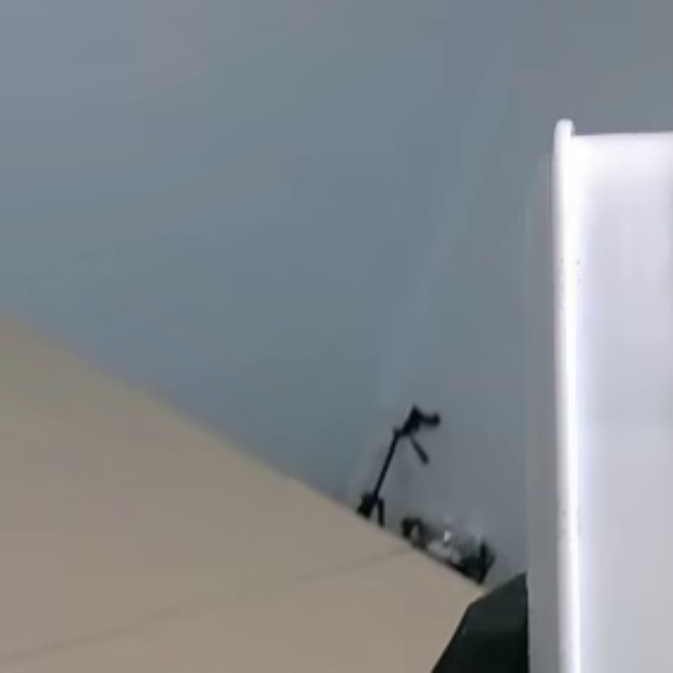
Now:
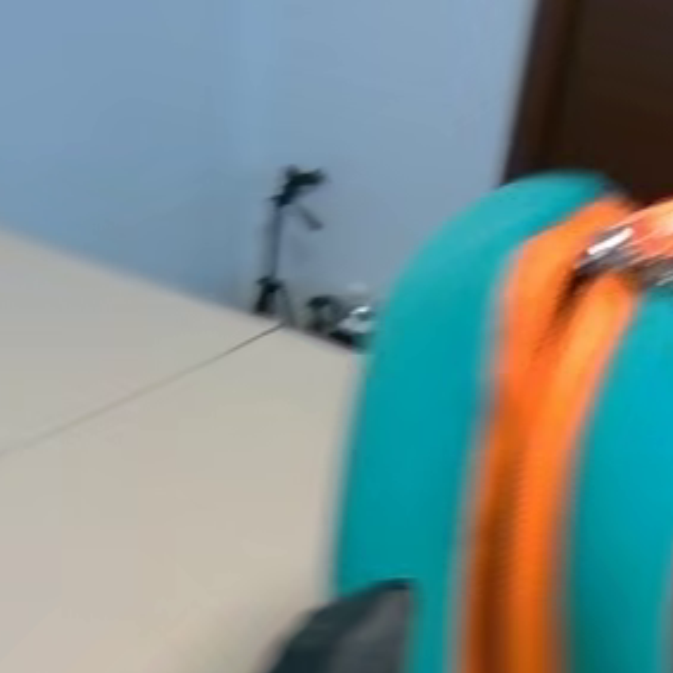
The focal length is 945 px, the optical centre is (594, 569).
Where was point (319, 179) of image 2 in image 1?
[436, 421]
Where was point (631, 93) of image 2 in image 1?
out of view
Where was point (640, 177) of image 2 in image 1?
out of view
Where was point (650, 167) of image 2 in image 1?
out of view
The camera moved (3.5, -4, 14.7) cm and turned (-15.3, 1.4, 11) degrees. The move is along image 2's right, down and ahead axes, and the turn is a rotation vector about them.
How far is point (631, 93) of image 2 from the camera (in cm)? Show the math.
In image 1: out of view, so can't triangulate
Estimated depth ~ 216.1 cm
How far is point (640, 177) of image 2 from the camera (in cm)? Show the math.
In image 1: out of view, so can't triangulate
Estimated depth ~ 225.0 cm
